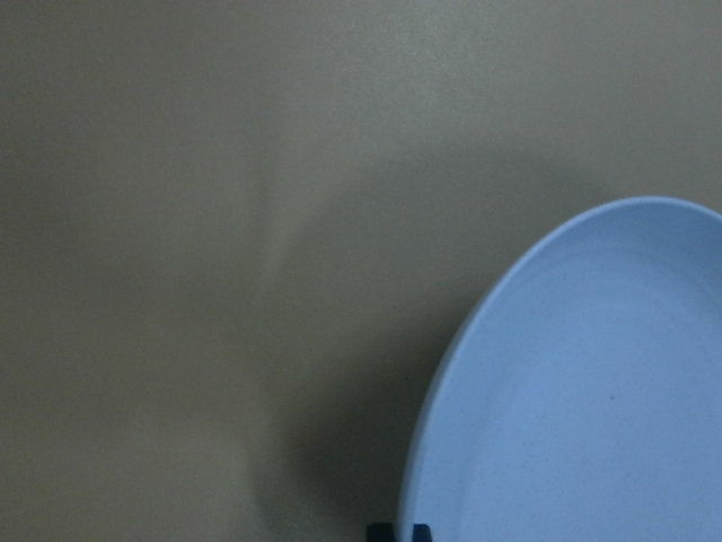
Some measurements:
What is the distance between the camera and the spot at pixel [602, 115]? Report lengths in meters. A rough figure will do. I'd estimate 0.26 meters.
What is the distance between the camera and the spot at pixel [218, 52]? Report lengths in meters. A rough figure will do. I'd estimate 0.20 meters.
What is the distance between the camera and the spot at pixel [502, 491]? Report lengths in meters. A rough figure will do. I'd estimate 0.18 meters.
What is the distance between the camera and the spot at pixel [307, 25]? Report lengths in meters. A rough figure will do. I'd estimate 0.21 meters.
